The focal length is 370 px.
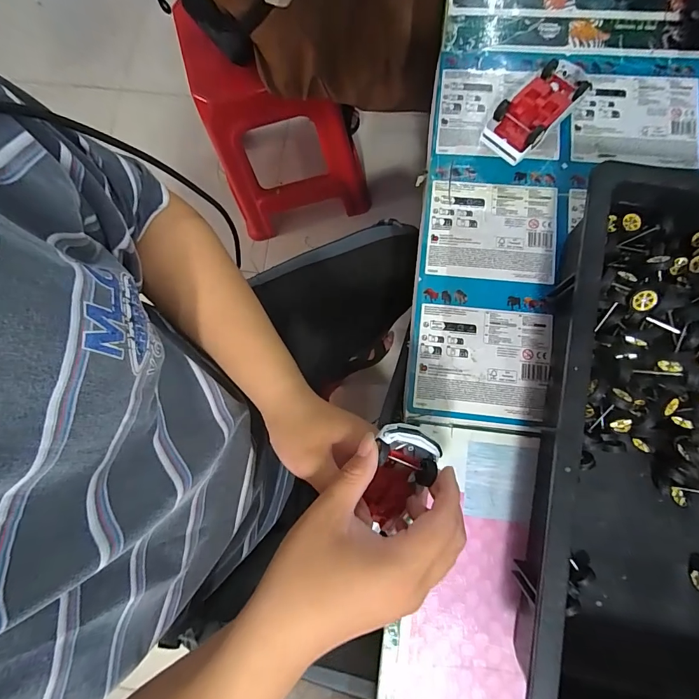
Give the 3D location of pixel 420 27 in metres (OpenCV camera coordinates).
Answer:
(0.127, -0.569, 0.642)

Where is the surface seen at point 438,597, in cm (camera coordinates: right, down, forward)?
(8.5, 23.2, 34.5)

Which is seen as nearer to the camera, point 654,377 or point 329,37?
point 654,377

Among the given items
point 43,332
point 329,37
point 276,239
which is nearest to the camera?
point 43,332

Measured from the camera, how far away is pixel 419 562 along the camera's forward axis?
0.212 metres

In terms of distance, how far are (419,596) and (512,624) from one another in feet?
0.614

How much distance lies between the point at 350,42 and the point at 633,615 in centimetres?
80.3

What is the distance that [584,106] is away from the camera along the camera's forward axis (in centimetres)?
40.1

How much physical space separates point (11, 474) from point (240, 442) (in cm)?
17.6

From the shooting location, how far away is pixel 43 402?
0.190 metres

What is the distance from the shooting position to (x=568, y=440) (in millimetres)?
266

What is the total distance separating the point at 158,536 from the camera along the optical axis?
271 mm

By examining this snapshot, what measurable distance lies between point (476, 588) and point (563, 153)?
0.457m

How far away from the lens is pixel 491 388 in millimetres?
368

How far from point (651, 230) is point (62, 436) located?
46.0cm

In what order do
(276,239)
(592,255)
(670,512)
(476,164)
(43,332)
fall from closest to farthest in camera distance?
(43,332) → (592,255) → (670,512) → (476,164) → (276,239)

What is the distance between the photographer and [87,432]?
21.0cm

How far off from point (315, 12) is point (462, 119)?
1.067ft

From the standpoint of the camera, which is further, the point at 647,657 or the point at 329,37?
the point at 329,37

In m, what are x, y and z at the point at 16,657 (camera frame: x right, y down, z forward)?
(-0.150, 0.139, 0.175)

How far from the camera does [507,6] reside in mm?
428

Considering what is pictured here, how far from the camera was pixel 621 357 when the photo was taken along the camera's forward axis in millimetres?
298

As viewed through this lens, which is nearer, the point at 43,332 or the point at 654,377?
the point at 43,332
